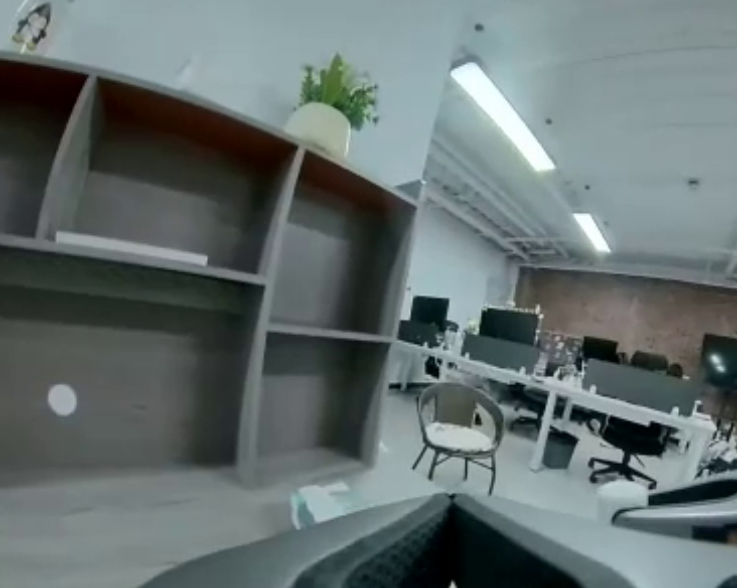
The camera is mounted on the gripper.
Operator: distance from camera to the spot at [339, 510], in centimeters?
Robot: Somewhere near 32.9 centimeters.
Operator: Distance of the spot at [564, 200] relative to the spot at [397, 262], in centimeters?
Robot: About 302.1 centimeters apart.
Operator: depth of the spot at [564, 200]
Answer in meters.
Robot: Depth: 2.732 meters.
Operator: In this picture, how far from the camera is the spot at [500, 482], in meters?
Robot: Estimated at 1.688 meters.
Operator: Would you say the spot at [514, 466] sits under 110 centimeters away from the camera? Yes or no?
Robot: no
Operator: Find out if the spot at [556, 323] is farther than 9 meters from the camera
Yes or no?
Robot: no
